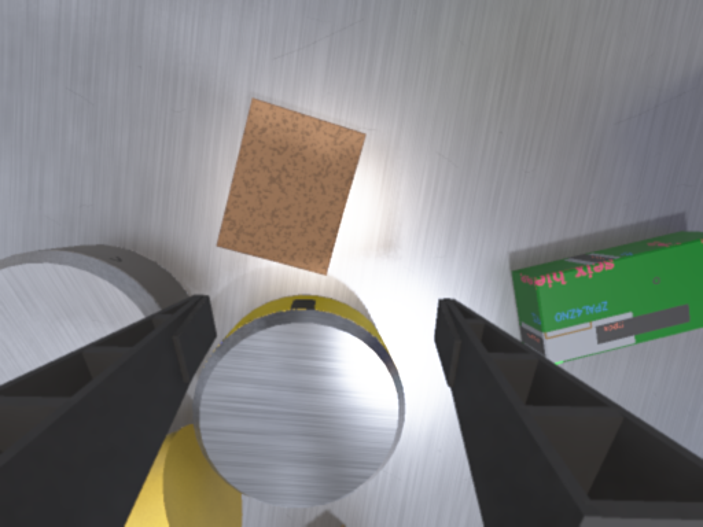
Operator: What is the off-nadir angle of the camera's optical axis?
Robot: 9 deg
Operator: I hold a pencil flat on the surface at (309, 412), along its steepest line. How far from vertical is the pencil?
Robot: 90 deg
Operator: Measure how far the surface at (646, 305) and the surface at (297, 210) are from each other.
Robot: 16 centimeters
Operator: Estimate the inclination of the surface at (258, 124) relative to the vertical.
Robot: 90 deg
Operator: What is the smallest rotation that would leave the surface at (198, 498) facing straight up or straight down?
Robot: 90 deg
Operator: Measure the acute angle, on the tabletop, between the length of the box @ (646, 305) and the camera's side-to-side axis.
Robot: 12 deg
